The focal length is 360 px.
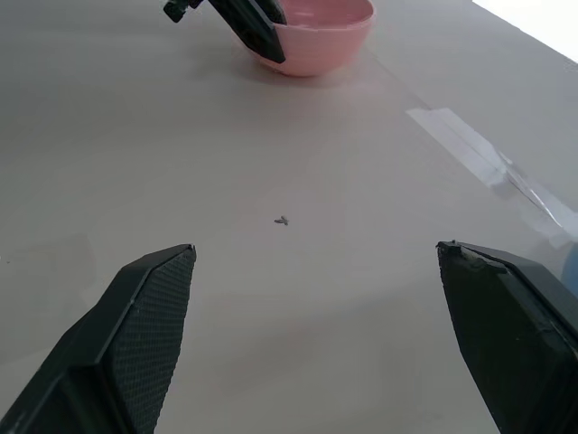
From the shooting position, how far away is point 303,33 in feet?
0.944

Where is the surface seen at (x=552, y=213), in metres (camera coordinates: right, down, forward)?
(0.221, -0.002, 0.291)

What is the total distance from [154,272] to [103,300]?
0.037 feet

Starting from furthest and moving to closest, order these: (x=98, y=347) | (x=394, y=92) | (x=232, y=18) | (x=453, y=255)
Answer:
(x=394, y=92) > (x=232, y=18) > (x=453, y=255) > (x=98, y=347)

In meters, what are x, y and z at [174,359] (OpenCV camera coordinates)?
(-0.026, 0.034, 0.084)

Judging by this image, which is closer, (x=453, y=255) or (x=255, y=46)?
(x=453, y=255)

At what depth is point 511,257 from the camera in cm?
7.9

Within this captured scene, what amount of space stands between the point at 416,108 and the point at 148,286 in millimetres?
356

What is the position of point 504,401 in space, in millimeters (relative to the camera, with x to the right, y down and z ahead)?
(44, 37, 70)

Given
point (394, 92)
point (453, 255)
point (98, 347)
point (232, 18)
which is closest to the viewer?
point (98, 347)

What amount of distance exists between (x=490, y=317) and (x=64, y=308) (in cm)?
17.9

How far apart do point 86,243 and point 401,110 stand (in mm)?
302

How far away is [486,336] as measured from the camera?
76 mm

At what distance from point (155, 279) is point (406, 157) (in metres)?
0.272

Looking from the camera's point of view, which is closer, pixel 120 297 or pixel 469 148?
pixel 120 297

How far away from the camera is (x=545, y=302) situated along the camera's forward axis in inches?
2.54

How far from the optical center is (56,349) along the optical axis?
60 millimetres

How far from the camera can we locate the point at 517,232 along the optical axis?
267 millimetres

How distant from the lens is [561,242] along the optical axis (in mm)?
269

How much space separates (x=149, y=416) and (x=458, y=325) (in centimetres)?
7.4

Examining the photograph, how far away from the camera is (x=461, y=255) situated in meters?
0.090

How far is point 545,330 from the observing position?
0.200ft

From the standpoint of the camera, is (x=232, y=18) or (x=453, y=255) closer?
(x=453, y=255)
